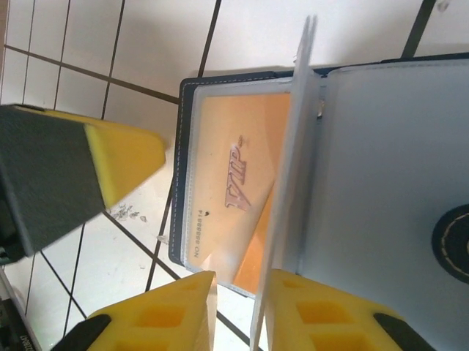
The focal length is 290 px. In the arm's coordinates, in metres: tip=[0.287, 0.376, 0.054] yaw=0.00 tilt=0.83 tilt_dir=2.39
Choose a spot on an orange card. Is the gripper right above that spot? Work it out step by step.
Orange card: pixel (234, 146)
Going straight down, the gripper lands at: (283, 268)
Offset right in the image ≈ -0.024 m
Offset up in the image ≈ 0.052 m
Image right, in the arm's axes = (cos(yaw), sin(yaw)) = (cos(0.00), sin(0.00)) = (1.000, 0.000)
Image up, in the arm's axes = (-sin(yaw), cos(yaw)) = (0.000, 1.000)
Move = offset right · image right + offset up · image up = -0.024 · (1.000, 0.000) + 0.052 · (0.000, 1.000) = (-0.024, 0.052) m
Target = tip + move = (0.287, 0.376) + (-0.024, 0.052) = (0.263, 0.428) m
Length of the move = √((-0.024)² + 0.052²) = 0.057 m
Lined up (within 0.02 m)? 0.057 ≥ 0.02, so no
